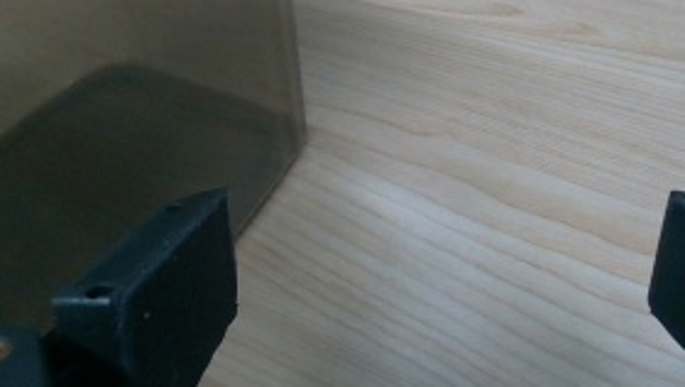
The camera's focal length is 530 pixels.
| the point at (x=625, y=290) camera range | 6.1 inches |
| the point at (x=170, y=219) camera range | 3.3 inches |
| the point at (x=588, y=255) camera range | 6.5 inches |
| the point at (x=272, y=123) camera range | 7.3 inches |
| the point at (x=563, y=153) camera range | 7.6 inches |
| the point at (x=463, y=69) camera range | 9.0 inches |
